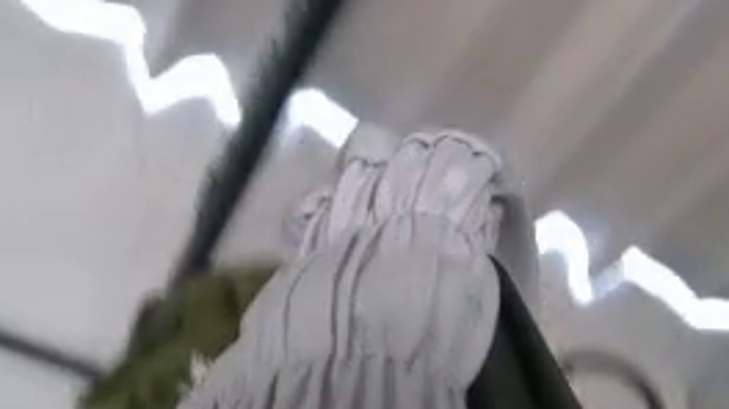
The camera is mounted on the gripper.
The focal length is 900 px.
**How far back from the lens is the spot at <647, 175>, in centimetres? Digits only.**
140.1

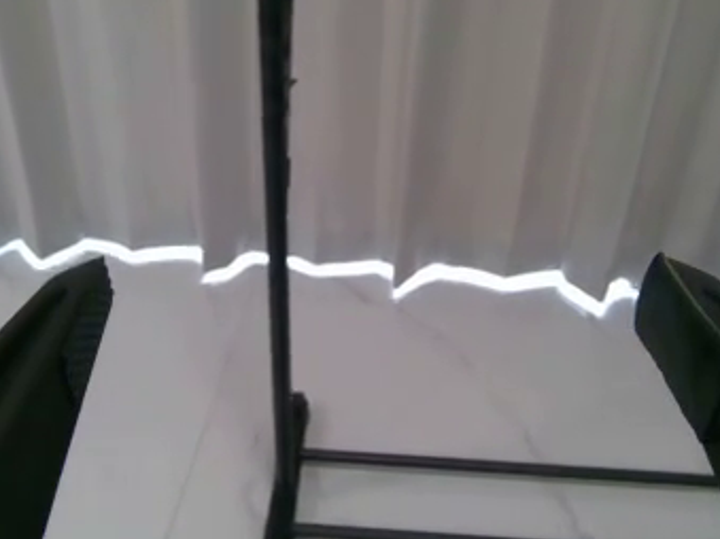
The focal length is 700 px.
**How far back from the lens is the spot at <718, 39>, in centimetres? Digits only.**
127.5

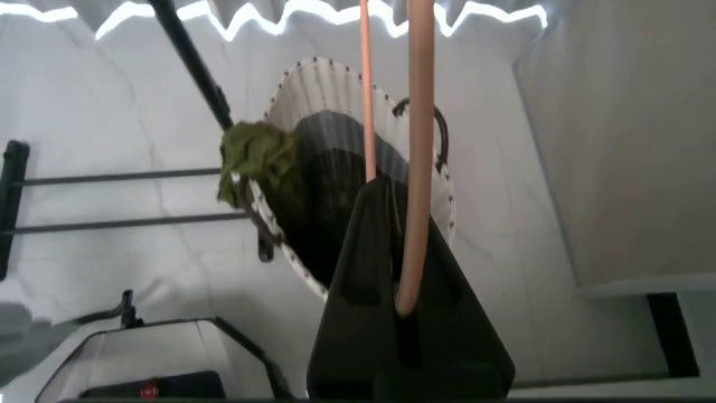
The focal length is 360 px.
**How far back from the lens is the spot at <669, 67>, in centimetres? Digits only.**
78.2

